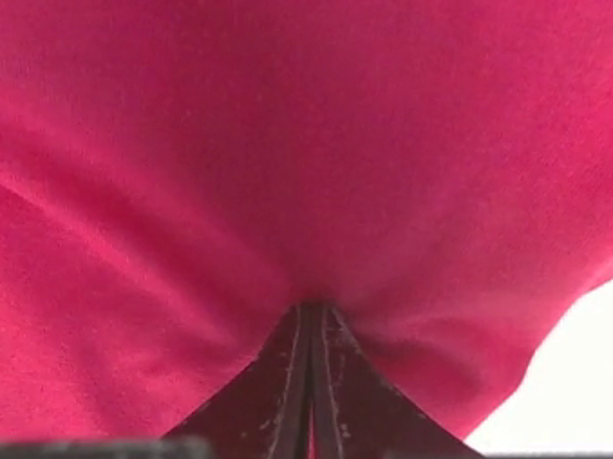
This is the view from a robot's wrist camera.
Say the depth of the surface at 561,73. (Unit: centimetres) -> It's 10.4 centimeters away.
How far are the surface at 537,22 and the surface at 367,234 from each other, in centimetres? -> approx 4.4 centimeters
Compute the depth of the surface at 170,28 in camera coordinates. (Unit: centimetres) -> The camera is 11.0 centimeters from the surface at 170,28.
